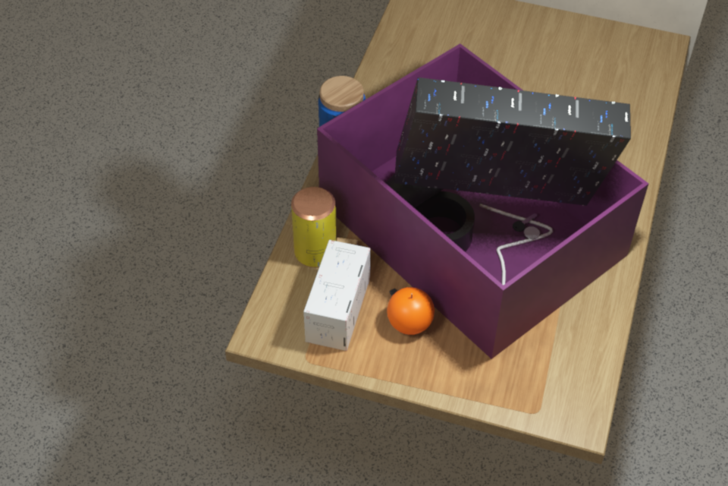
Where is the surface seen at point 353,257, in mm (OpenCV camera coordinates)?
(-15, 21, 1701)

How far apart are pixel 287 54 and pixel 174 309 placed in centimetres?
84.7

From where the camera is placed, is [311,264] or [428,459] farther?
[428,459]

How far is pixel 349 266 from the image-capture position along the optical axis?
1689 mm

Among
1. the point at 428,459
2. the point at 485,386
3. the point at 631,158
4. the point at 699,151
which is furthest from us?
the point at 699,151

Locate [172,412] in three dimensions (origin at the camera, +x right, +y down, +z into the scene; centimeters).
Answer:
(-38.8, 34.4, 232.3)

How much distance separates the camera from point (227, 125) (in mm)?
2835

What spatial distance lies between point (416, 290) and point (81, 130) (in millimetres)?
1416

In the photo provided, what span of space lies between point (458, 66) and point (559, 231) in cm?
32.0

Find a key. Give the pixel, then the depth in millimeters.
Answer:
(522, 224), 1831 millimeters

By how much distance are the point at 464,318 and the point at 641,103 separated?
60.0 cm

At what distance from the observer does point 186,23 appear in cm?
307.6

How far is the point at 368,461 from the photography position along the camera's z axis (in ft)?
7.405

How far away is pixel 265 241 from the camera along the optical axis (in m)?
2.604

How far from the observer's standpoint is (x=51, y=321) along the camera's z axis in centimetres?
246.2

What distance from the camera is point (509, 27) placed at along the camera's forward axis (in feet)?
7.043

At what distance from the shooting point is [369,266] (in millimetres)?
1746
